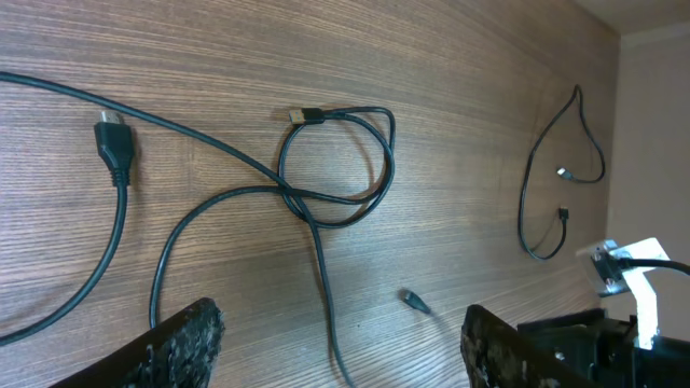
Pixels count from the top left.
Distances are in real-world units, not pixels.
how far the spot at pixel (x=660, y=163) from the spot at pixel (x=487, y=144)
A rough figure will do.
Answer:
0.53 m
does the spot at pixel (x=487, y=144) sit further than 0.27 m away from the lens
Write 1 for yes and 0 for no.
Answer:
1
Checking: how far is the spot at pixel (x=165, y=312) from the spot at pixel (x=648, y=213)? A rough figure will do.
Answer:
0.95 m
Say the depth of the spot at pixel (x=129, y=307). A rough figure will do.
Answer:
0.26 m
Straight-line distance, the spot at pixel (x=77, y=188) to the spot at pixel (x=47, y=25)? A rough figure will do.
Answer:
0.10 m
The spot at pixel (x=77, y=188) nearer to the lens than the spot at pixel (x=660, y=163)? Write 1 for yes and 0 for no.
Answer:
1
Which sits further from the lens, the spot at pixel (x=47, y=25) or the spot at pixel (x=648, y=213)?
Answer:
The spot at pixel (x=648, y=213)
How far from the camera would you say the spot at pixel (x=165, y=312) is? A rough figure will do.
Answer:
0.27 m
